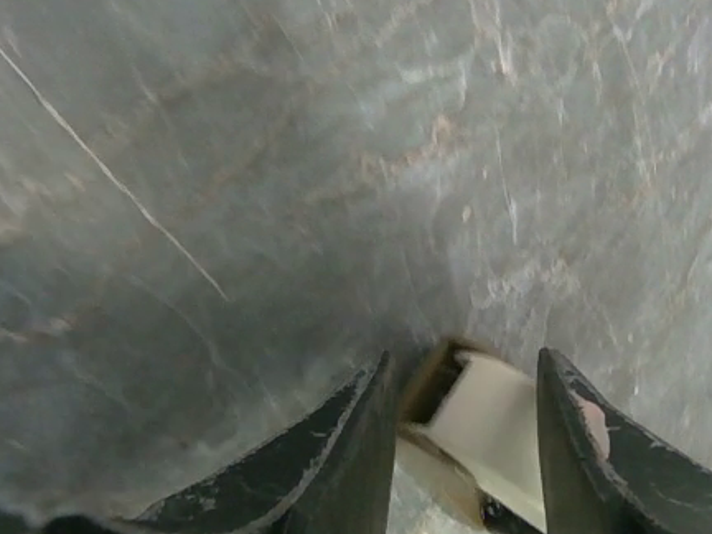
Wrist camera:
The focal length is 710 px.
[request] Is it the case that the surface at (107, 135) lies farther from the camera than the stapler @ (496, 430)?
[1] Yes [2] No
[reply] 2
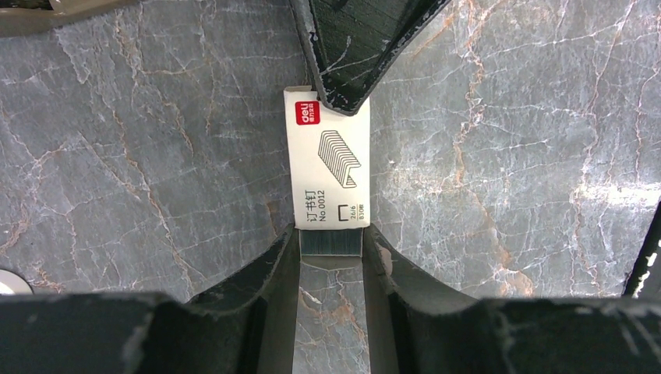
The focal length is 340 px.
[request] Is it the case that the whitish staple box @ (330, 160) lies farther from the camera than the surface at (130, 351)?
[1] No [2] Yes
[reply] 2
